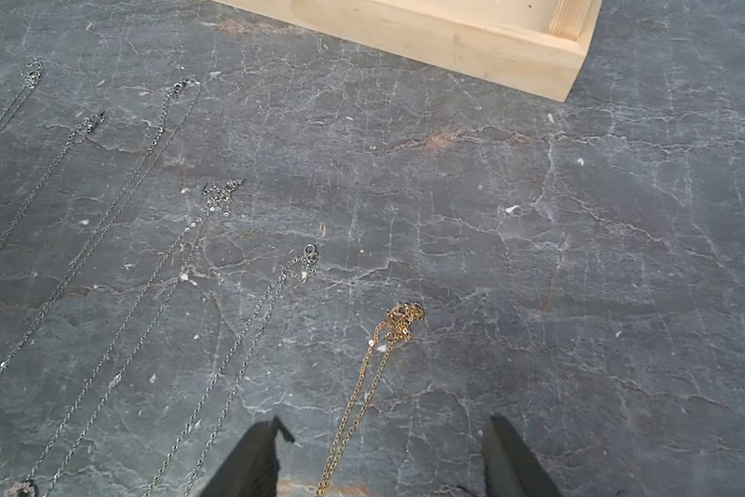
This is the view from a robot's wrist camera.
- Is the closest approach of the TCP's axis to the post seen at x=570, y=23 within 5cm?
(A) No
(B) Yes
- (A)
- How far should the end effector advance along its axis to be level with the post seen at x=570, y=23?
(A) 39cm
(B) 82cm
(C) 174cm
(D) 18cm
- (D)
